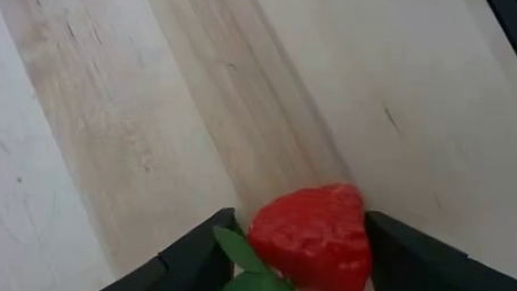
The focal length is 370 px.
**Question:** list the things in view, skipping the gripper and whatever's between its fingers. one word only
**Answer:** Tabletop

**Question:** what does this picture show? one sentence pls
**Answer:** A black gripper has a red item with a green leafy part between its fingers, above a light wooden surface.

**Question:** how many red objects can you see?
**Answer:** Just one

